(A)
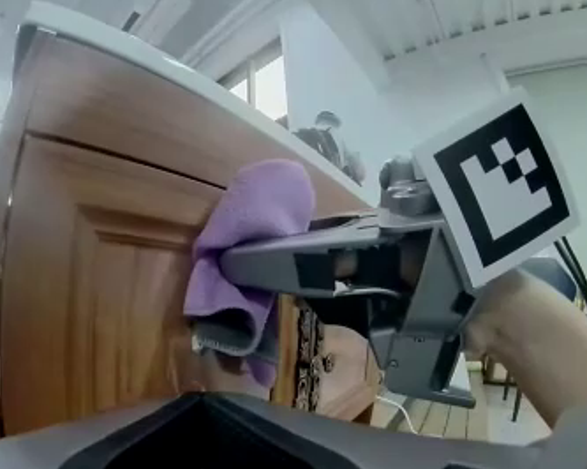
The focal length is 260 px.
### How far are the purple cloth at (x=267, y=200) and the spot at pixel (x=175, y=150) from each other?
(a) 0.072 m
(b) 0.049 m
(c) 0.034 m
(a)

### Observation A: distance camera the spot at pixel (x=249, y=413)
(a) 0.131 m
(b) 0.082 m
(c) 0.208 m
(b)

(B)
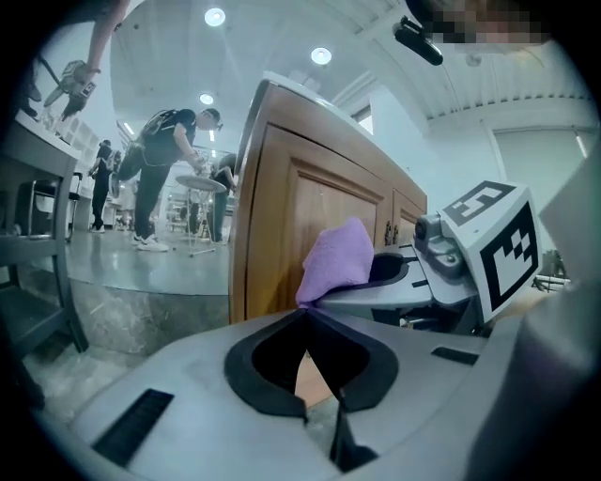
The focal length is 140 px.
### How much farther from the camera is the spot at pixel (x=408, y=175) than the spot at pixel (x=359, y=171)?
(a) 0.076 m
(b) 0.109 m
(b)

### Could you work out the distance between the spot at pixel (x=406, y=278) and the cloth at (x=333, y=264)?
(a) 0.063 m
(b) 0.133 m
(a)

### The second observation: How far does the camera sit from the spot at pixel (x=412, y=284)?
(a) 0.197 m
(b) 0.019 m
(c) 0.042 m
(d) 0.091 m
(d)

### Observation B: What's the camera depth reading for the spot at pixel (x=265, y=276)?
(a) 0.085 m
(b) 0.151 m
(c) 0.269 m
(b)

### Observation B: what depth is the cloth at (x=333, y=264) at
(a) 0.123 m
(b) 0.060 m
(a)

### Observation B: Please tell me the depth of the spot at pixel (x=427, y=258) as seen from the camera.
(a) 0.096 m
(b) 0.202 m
(a)

